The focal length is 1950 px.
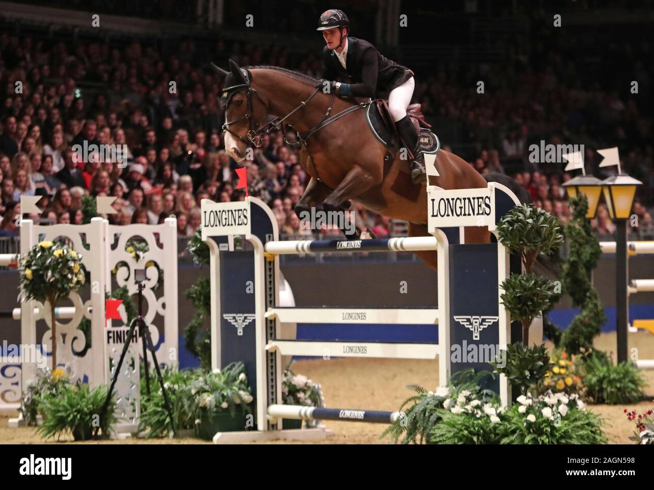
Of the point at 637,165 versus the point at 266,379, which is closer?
the point at 266,379

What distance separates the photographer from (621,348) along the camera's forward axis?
653 inches

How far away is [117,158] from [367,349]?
1130 centimetres

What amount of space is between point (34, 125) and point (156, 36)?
841 centimetres

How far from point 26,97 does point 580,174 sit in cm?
1458

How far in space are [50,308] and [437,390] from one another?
4.48 m

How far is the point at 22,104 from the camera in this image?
76.6ft

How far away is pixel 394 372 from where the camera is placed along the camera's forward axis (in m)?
21.0

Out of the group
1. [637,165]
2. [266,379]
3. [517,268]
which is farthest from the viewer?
[637,165]

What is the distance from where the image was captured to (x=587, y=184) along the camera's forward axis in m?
17.1

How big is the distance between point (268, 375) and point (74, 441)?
131cm

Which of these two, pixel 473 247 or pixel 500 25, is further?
pixel 500 25

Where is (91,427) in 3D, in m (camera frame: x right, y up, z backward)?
(-1.53, -1.19, -12.66)

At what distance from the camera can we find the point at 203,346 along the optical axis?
13797 millimetres

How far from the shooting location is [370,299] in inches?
897

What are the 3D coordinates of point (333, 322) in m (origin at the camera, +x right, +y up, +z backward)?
(0.04, -0.47, -11.87)

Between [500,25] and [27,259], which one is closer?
[27,259]

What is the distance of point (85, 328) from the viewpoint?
14.9m

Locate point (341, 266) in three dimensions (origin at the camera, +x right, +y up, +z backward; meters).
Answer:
(0.17, -0.25, -22.75)

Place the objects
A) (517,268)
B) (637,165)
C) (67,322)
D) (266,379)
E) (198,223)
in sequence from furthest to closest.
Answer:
1. (637,165)
2. (198,223)
3. (67,322)
4. (266,379)
5. (517,268)

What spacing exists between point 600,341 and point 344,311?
14.3 metres

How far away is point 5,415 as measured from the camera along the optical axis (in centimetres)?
1559

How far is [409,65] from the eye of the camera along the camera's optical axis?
1494 inches
